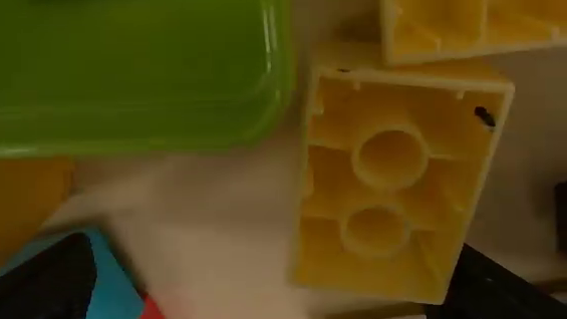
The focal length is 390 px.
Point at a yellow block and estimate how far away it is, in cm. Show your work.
Location: (391, 178)
Edge pixels: (306, 159), (482, 187)
Apparent span = sqrt((482 - 306)^2 + (187 - 159)^2) = 178 px
Physical span: about 3.0 cm
Depth = focal length * physical span / apparent span = 390 * 3.0 / 178 = 6.6 cm
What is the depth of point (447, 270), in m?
0.072
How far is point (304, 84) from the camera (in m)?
0.088
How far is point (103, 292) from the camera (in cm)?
10.5
